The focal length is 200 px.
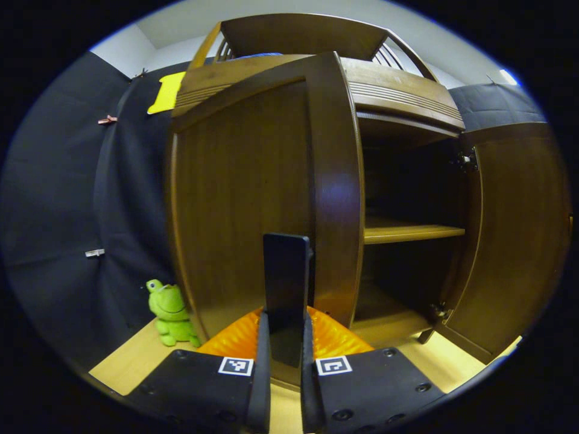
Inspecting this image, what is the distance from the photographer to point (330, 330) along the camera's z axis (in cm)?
9.4

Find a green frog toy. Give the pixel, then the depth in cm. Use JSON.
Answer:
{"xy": [171, 313], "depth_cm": 36.8}

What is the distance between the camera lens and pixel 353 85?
239 mm

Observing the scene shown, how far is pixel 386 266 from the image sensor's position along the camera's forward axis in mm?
600

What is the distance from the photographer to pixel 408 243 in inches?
19.50

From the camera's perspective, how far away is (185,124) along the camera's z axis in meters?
0.239

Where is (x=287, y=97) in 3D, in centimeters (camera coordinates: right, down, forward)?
(-0.1, -13.5, 15.9)

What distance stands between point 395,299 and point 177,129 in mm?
715

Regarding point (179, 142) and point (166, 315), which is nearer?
point (179, 142)

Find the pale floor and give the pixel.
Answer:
(129, 362)

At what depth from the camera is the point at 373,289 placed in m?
0.564

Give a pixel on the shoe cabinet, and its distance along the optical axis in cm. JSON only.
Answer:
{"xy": [404, 102], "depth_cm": 23.6}

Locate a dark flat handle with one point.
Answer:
(287, 283)

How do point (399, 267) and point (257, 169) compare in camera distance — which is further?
point (399, 267)

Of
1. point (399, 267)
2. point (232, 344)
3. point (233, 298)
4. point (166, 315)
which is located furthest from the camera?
point (399, 267)

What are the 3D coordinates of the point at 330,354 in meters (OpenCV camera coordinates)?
(0.021, 0.076, 0.070)

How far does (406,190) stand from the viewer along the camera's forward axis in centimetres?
50.4

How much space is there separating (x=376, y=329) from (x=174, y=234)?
0.499m

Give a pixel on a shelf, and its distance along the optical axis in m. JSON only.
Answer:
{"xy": [409, 232], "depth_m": 0.291}

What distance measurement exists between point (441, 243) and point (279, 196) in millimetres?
409

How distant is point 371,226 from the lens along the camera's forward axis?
14.27 inches

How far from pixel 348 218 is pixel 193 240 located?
0.223m
